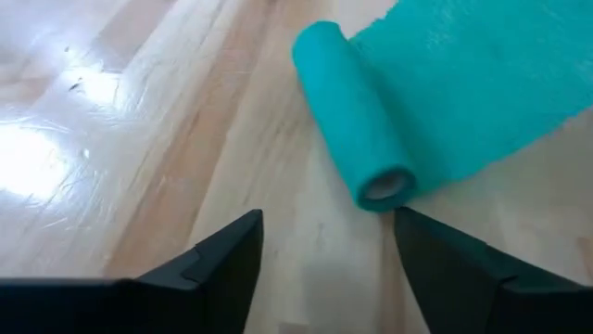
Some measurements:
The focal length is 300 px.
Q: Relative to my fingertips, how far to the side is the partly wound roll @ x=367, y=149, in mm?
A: 15mm to the right
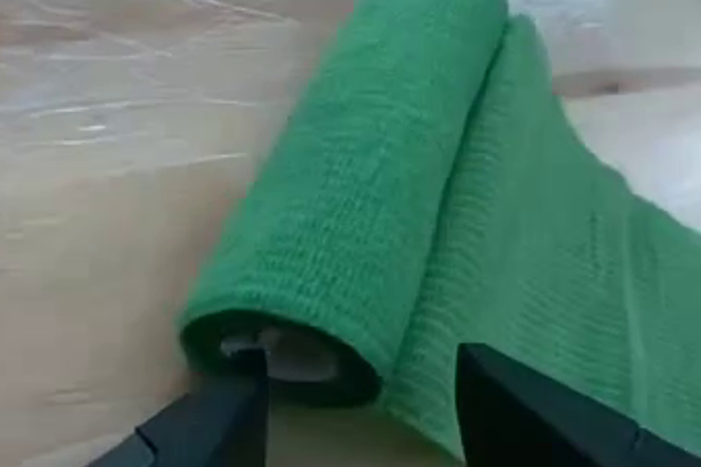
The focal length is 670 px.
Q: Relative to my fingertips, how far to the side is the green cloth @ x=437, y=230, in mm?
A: 19mm to the right
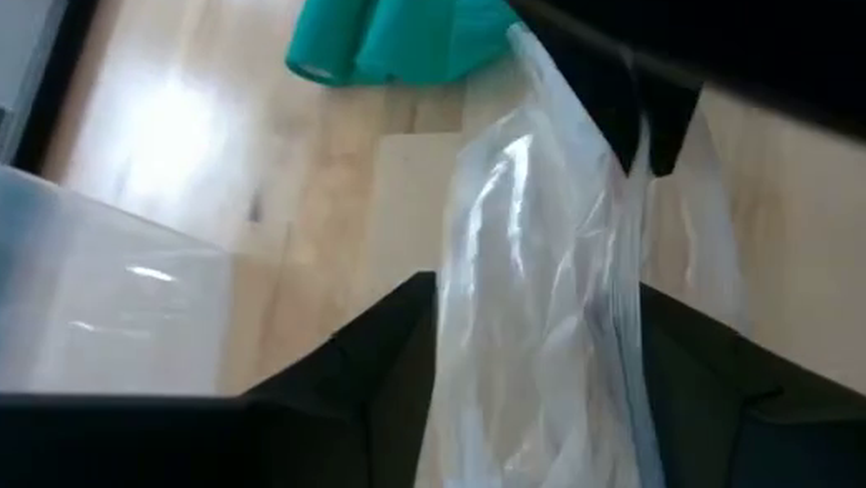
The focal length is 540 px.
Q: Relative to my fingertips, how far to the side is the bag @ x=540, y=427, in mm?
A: 18mm to the right
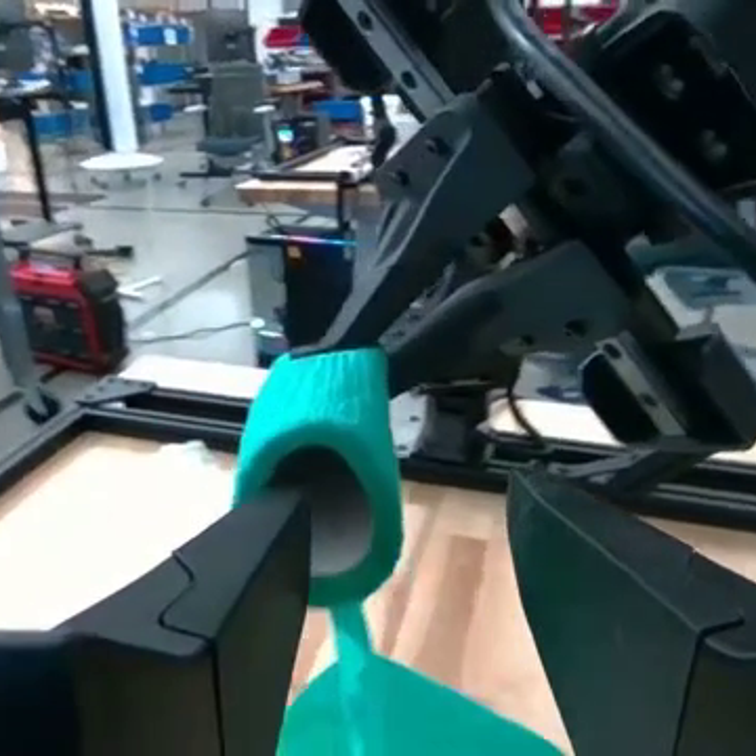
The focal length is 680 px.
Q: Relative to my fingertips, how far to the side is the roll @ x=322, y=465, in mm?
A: 15mm to the left
